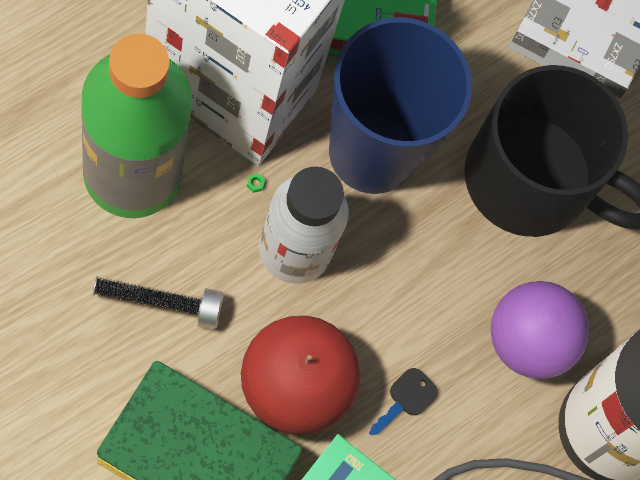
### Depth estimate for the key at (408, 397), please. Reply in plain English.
About 0.996 meters from the camera.

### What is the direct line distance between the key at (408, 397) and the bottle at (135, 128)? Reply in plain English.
Somewhere around 0.234 meters.

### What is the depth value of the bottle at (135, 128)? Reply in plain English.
That's 0.894 meters.

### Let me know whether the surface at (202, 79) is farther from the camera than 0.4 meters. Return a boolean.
true

